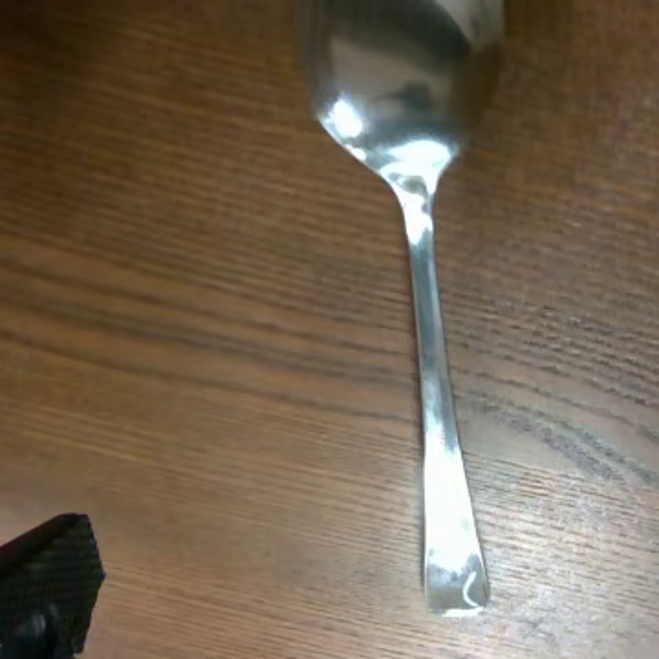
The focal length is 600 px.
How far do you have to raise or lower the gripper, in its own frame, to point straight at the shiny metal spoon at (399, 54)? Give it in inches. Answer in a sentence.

The up/down offset of the shiny metal spoon at (399, 54) from the tool axis, in the end effector's frame, is 2.8 in up.

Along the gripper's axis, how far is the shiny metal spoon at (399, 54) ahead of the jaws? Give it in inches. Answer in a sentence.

The gripper's remaining advance to be level with the shiny metal spoon at (399, 54) is 2.6 in.

